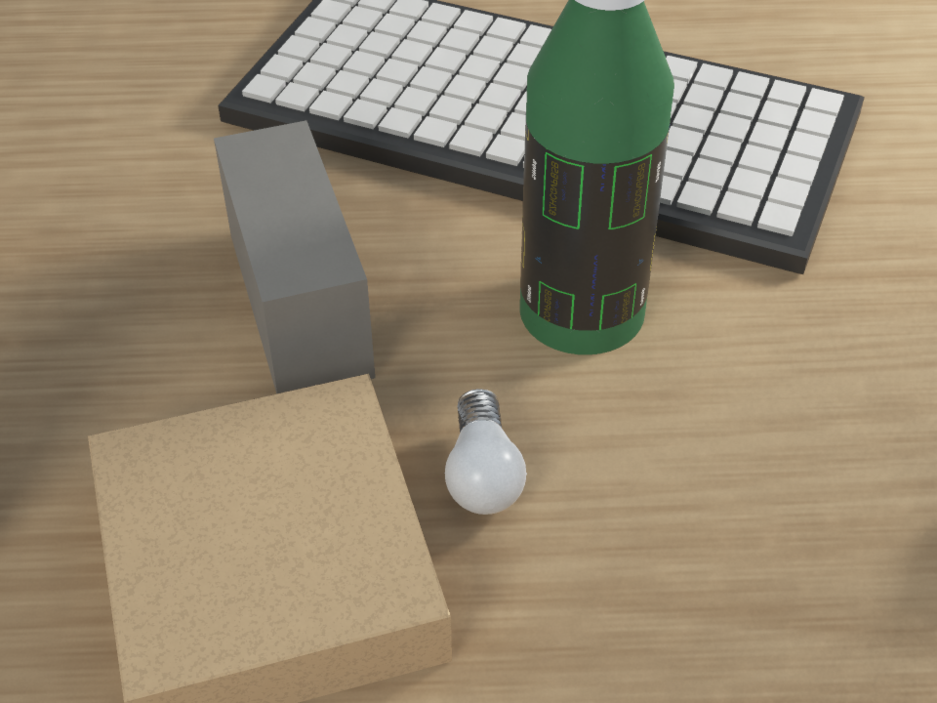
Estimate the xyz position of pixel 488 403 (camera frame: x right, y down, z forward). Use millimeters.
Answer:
(8, 21, 526)

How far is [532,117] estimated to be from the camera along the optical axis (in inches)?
19.82

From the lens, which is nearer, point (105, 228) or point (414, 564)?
point (414, 564)

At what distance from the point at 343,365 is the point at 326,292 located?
0.04 m

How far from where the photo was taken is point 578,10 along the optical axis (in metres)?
0.47

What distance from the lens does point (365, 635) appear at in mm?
444

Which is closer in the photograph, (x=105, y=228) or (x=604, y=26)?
(x=604, y=26)

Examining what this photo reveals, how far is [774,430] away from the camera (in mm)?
544

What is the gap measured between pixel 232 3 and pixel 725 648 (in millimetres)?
476

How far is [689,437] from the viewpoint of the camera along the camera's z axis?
0.54 metres

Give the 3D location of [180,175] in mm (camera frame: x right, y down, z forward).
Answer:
(-142, -87, 658)

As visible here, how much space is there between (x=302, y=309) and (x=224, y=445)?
63 millimetres

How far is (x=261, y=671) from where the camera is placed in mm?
439

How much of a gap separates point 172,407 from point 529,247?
0.531 feet

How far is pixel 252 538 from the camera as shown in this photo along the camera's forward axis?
47.1 centimetres

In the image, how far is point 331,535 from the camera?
0.47m
